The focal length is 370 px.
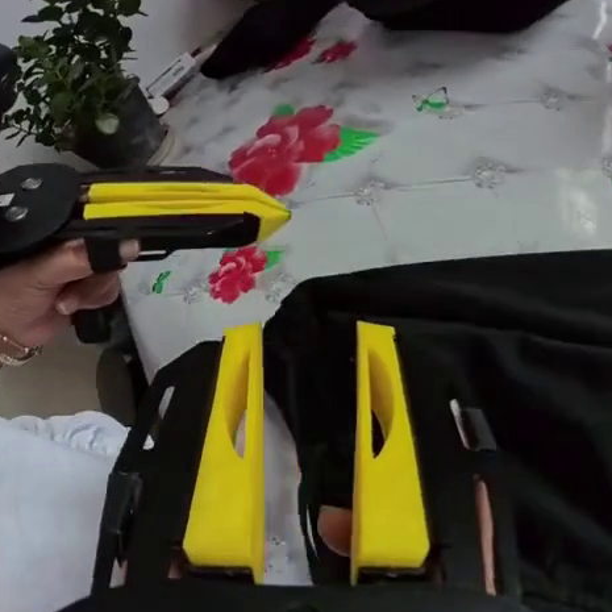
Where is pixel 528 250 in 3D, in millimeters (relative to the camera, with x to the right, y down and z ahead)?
(198, -52, 295)

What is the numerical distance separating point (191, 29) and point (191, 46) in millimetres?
65

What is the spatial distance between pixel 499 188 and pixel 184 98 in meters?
1.04

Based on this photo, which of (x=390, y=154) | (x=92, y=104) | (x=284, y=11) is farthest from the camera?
(x=284, y=11)

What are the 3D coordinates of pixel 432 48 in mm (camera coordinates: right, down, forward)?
(214, -433, 518)

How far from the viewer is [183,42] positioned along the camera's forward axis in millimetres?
1098

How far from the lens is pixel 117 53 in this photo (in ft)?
2.14

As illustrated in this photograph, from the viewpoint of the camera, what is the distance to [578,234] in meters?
0.28

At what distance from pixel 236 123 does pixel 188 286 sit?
41.1 centimetres

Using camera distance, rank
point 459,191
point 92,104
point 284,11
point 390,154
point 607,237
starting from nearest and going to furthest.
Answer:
1. point 607,237
2. point 459,191
3. point 390,154
4. point 92,104
5. point 284,11

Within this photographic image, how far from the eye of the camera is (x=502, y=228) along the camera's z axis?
1.042 feet

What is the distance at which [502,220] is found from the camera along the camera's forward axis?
32.1 cm

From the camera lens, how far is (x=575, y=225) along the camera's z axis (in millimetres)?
280

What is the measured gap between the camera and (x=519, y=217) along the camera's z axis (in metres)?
0.31

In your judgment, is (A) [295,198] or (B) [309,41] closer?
(A) [295,198]

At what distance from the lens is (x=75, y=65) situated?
555 millimetres

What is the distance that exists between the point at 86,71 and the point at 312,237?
60.2 centimetres

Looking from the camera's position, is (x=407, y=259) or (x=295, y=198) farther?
(x=295, y=198)

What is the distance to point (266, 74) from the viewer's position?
78.2 centimetres

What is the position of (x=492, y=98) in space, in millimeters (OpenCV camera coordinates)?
(240, -269, 401)

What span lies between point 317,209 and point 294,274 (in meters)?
0.10

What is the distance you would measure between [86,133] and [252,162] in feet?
1.33
